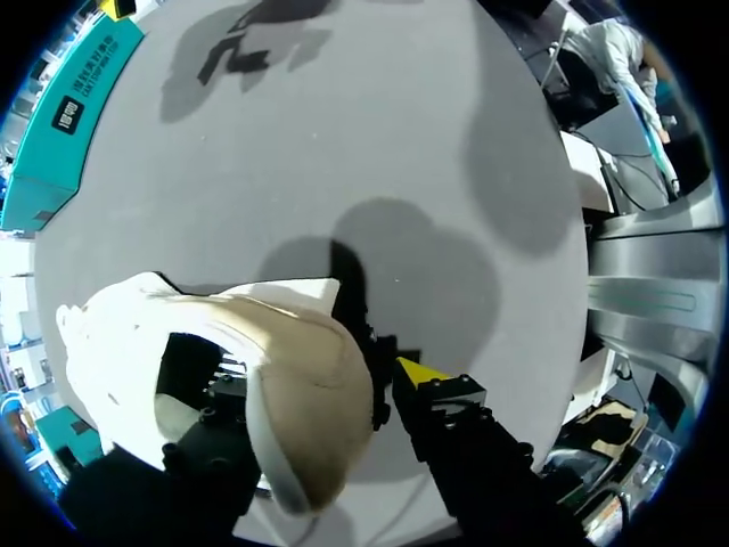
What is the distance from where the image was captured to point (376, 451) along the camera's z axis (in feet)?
0.52

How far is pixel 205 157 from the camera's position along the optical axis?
0.15 meters

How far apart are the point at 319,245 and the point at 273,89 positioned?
0.14m

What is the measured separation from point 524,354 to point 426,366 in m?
0.09

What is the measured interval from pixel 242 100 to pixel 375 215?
0.16 m

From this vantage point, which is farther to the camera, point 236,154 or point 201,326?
point 236,154

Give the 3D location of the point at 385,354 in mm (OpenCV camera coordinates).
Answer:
(21, 57, 158)

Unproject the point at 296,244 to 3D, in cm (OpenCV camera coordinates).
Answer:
(-3.8, -1.8, 15.5)

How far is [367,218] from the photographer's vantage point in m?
0.16

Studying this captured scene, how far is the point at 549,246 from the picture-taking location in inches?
6.21

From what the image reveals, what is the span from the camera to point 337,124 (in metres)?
0.15

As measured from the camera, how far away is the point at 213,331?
0.07 meters

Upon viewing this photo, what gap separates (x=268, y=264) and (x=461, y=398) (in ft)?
0.45

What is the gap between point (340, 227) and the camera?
0.15 m

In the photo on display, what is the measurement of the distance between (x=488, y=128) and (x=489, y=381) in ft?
0.69

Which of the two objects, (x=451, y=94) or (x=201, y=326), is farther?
(x=451, y=94)

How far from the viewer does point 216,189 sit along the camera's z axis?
0.503ft

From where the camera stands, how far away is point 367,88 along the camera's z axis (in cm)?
15.3

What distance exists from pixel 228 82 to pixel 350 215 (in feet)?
0.60

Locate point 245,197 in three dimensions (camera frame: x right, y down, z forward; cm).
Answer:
(-7.8, -5.3, 15.4)
